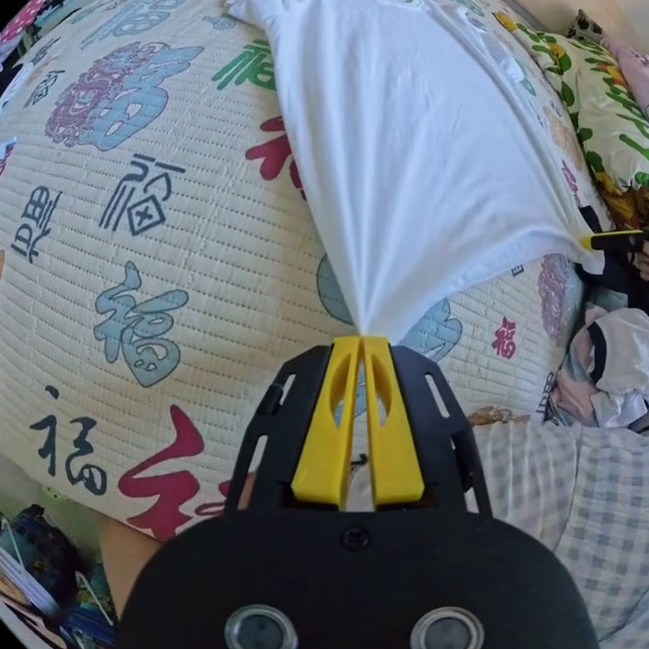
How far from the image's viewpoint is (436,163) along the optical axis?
257 mm

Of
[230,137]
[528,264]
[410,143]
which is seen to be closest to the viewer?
[230,137]

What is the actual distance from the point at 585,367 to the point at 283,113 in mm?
556

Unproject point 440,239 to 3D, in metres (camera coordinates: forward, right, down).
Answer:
(0.253, 0.121, -0.092)

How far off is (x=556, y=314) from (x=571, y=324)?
0.086m

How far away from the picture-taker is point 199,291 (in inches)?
7.80

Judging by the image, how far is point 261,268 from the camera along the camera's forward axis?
209mm

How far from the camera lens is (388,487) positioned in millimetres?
58

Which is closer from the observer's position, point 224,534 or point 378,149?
point 224,534

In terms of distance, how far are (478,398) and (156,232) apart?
374 mm

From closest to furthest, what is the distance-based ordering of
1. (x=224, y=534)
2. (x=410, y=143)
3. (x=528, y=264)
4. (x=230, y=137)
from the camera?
(x=224, y=534) < (x=230, y=137) < (x=410, y=143) < (x=528, y=264)

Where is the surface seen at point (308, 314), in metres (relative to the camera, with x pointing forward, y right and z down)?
(0.219, -0.013, -0.009)

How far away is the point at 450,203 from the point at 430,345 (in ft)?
0.552

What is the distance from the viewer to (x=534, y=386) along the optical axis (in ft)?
0.996

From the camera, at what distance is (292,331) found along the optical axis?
0.216 meters

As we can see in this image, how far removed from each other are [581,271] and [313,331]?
0.540 meters

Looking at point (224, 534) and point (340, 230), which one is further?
point (340, 230)

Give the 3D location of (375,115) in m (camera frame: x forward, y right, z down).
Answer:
(0.230, 0.048, -0.230)

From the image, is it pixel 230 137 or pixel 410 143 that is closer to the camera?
pixel 230 137

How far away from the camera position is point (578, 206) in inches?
14.48

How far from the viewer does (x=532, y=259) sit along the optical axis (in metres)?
0.298

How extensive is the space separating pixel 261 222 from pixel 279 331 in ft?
0.301

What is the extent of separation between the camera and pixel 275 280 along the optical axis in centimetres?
21.2
